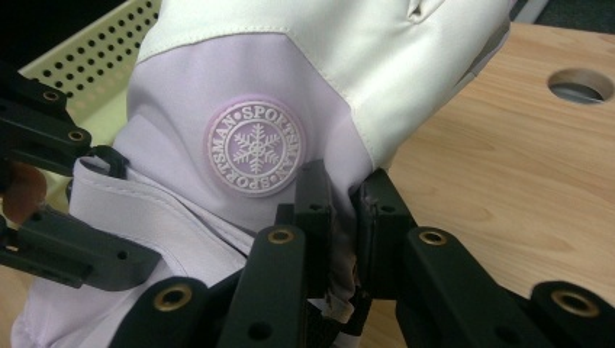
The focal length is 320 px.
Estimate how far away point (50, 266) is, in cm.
10.0
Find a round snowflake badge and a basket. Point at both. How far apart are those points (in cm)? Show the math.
Round snowflake badge: at (256, 147), depth ≈ 8.9 cm
Basket: at (95, 65), depth ≈ 38.8 cm
Difference in the image plane ≈ 27.8 cm
Depth difference = 38.8 - 8.9 = 29.9 cm
Straight-line distance = sqrt(difference in the image plane^2 + depth difference^2) = sqrt(27.8^2 + 29.9^2) = 40.8 cm
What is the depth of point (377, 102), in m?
0.087
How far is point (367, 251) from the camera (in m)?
0.080
